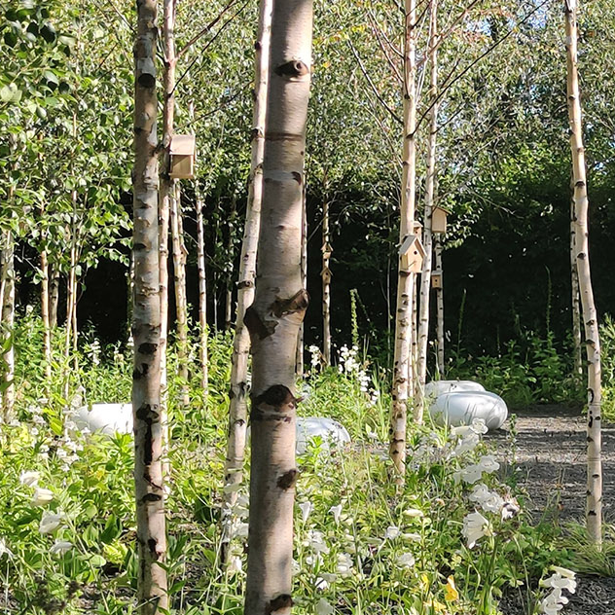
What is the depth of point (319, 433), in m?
5.992
